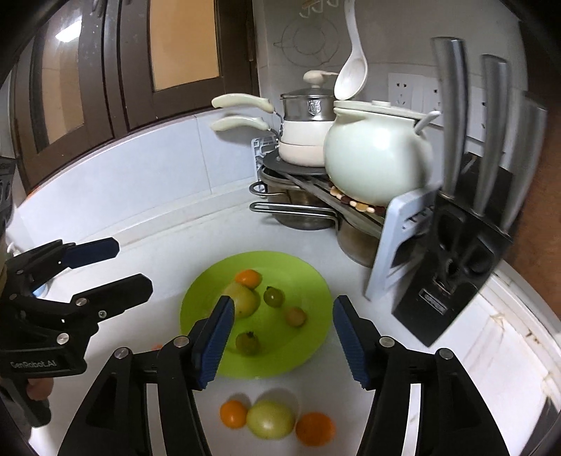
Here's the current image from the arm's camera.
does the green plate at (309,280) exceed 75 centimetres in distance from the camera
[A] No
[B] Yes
A
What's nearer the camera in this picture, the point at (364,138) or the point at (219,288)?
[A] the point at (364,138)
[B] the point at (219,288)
A
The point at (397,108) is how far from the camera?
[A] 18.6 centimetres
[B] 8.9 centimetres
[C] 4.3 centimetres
A
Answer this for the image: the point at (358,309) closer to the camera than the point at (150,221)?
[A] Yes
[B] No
A
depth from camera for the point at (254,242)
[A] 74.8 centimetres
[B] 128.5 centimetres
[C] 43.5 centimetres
C
